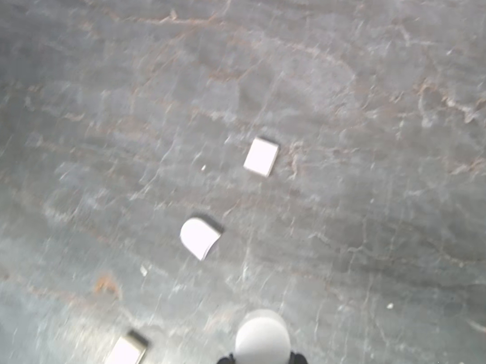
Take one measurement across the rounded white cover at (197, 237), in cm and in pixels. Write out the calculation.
Physical size ≈ 2.2 cm
Edge pixels: (182, 225), (210, 247)
Apparent size = √((210 - 182)² + (247 - 225)²) = 36 px
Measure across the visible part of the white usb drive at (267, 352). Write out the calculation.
Physical size ≈ 1.7 cm
Edge pixels: (233, 349), (290, 355)
Apparent size = √((290 - 233)² + (355 - 349)²) = 57 px
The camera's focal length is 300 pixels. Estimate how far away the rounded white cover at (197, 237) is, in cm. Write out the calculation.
Distance = focal length · physical size / apparent size = 300 · 2.2 / 36 = 18.3 cm
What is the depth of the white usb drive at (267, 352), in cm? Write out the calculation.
Distance = focal length · physical size / apparent size = 300 · 1.7 / 57 = 8.9 cm
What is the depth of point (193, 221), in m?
0.185
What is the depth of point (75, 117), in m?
0.210
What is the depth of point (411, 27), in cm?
19.6
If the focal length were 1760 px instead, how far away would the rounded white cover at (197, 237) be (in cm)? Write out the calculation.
Distance = focal length · physical size / apparent size = 1760 · 2.2 / 36 = 107.6 cm
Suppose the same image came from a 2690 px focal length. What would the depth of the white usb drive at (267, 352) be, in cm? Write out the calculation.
Distance = focal length · physical size / apparent size = 2690 · 1.7 / 57 = 80.2 cm
